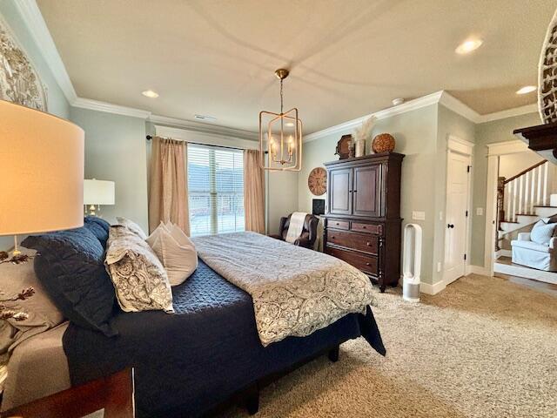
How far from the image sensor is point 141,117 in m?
3.57

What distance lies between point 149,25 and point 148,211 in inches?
104

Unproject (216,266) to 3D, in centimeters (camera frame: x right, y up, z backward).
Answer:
(-52, -48, -194)

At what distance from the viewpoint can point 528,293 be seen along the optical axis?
3.13 m

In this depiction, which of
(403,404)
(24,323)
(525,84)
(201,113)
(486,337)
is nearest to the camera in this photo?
(24,323)

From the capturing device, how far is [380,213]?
324cm

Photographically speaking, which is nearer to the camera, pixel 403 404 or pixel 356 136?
pixel 403 404

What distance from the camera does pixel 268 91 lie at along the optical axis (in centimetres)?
290

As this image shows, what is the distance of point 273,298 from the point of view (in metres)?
1.42

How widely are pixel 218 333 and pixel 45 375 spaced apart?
2.39 feet

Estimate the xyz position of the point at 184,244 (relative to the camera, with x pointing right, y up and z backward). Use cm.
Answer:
(-77, -29, -189)

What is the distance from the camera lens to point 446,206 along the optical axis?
3.23 meters

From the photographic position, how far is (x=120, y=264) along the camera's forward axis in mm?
1199

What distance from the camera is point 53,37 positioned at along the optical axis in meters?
1.90

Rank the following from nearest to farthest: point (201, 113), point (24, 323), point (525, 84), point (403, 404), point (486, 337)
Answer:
point (24, 323)
point (403, 404)
point (486, 337)
point (525, 84)
point (201, 113)

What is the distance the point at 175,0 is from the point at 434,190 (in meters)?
3.33

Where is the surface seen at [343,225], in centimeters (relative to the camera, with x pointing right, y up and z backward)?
(105, -27, -373)

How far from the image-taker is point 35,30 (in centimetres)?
174

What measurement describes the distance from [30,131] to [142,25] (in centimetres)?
175

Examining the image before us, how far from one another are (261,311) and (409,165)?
3029mm

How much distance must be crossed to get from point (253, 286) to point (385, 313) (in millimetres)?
1924

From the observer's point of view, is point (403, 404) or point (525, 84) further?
point (525, 84)

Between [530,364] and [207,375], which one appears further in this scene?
[530,364]
